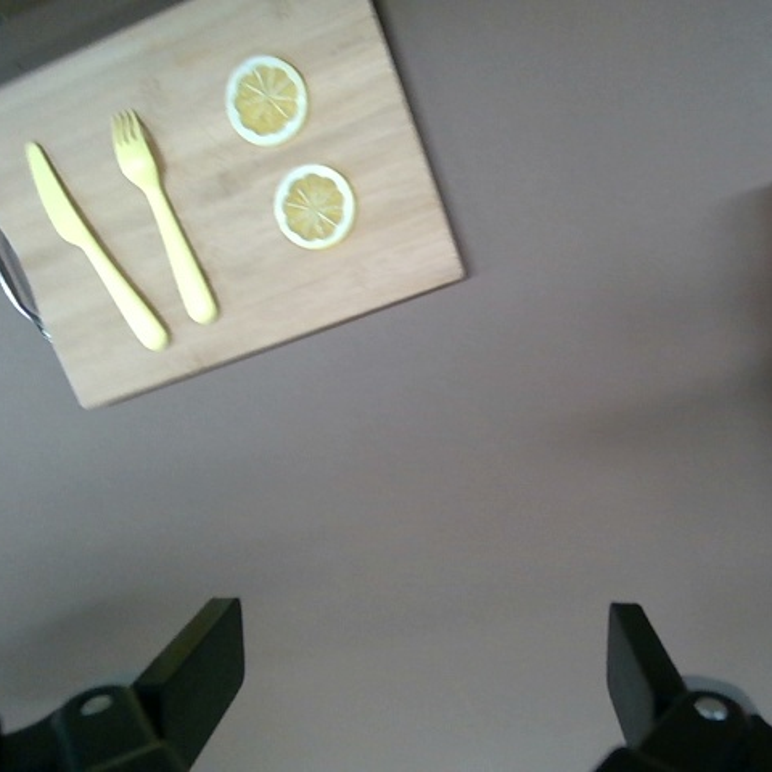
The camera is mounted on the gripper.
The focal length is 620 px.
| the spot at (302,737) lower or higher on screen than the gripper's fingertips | lower |
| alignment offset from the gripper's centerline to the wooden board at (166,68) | 20.4cm to the left and 25.4cm up |
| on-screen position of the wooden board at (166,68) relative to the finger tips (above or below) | above |
